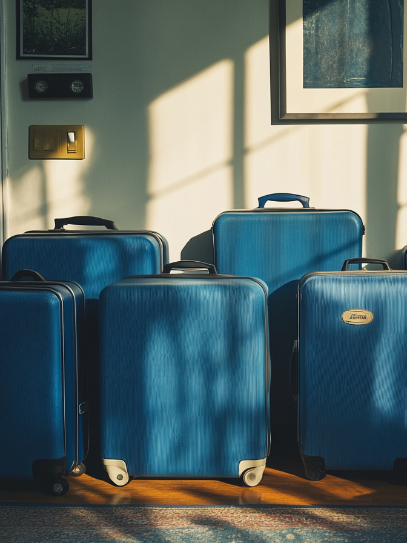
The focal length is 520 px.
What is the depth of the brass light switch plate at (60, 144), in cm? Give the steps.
Edges: (28, 142), (84, 142)
Real size: about 22.0 cm
Size in the image = 84 - 28 = 56 px
Distance from the camera = focal length * real size / size in the image = 520 * 22.0 / 56 = 204.3 cm
